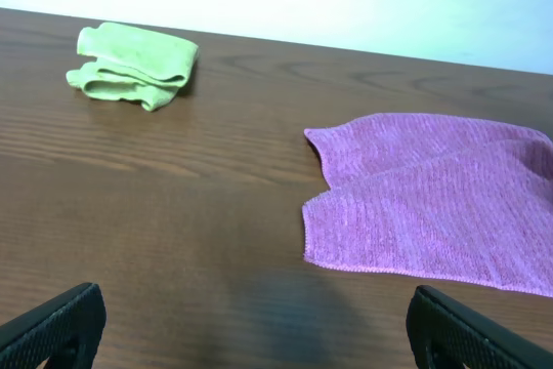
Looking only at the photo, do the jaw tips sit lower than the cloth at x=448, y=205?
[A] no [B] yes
B
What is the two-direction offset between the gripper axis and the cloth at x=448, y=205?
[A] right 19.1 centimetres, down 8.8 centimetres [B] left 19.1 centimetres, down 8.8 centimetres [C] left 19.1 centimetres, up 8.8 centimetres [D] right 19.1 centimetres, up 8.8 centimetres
A
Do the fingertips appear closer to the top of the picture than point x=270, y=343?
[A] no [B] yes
B
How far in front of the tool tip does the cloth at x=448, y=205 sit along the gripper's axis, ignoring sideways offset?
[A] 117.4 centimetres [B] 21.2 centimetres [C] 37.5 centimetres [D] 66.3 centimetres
B
